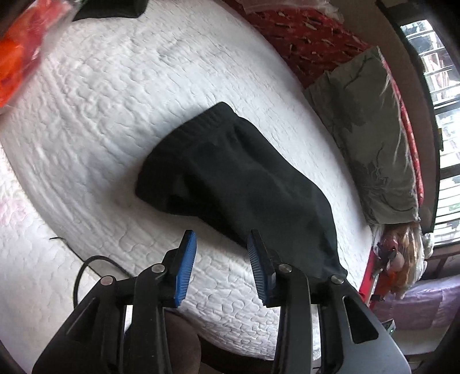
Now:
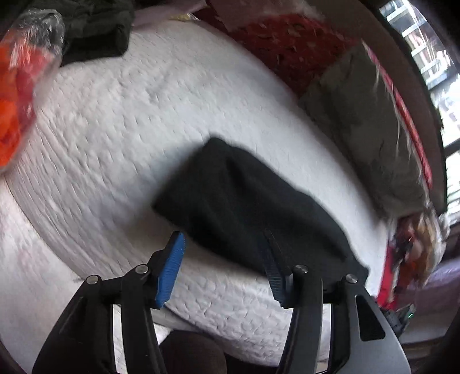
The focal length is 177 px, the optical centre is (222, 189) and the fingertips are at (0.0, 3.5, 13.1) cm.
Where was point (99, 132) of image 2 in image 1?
[103, 80]
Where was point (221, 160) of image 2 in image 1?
[226, 124]
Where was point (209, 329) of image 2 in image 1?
[188, 307]
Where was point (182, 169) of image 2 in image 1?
[182, 126]
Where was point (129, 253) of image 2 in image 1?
[112, 211]
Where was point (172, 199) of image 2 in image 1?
[166, 154]
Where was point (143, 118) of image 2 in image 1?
[150, 73]
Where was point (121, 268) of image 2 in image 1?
[102, 227]
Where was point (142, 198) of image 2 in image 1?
[136, 150]
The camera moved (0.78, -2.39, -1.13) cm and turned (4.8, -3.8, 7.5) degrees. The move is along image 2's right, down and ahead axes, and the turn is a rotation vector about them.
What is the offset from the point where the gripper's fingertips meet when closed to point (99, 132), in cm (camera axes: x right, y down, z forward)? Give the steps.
Same point in image 1: (103, 80)
Lens distortion: too large to triangulate
Depth ≈ 16.4 cm
Right of the camera ≈ -14.3 cm
Down from the camera ≈ -6.6 cm
Offset = (right, down, depth) − fingertips = (-14.3, -6.6, 16.4) − (0.0, 3.5, 13.1) = (-14.3, -10.1, 3.3) cm
Is that point where the fingertips would close? no
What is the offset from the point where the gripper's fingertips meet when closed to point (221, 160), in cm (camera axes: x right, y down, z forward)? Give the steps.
Same point in image 1: (226, 124)
Lens distortion: too large to triangulate
Depth ≈ 20.1 cm
Right of the camera = (x − centre x) × depth ÷ focal length = (221 − 222) × 20.1 ÷ 177 = -0.1 cm
Down from the camera = (y − centre y) × depth ÷ focal length = (160 − 189) × 20.1 ÷ 177 = -3.3 cm
Offset = (right, down, depth) − fingertips = (-0.1, -3.3, 20.1) − (0.0, 3.5, 13.1) = (-0.1, -6.8, 7.0) cm
Is that point where the fingertips would close? no
